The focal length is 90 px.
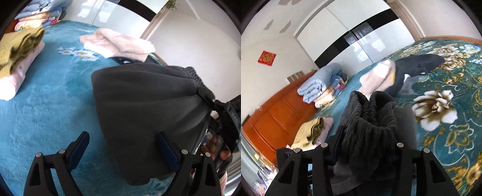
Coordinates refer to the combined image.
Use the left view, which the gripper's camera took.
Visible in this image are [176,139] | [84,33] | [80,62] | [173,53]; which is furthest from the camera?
[173,53]

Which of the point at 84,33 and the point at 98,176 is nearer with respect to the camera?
the point at 98,176

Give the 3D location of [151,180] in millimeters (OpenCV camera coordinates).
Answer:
(64, 157, 141)

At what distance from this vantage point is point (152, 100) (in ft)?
0.431

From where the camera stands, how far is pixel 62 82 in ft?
0.618

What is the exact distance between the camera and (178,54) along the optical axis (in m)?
1.920

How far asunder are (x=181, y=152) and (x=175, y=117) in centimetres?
6.7

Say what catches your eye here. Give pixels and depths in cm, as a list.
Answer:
- dark grey fleece garment (147, 102): 13.0 cm
- blue blanket (45, 105): 13.5 cm
- pink fluffy garment (119, 44): 31.7 cm

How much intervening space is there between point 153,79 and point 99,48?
0.333 meters

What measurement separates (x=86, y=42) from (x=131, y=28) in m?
1.680

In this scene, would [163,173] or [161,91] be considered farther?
[161,91]

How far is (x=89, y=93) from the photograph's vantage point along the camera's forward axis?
20.6 cm

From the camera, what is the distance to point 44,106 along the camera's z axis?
13.3 cm

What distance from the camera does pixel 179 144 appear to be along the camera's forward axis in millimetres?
102

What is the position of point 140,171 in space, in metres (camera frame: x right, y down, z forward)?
(0.023, 0.079, 0.090)

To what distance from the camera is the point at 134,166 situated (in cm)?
9.4

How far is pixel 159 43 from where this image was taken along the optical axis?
7.857 ft

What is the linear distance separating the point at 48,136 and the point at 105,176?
0.374 feet
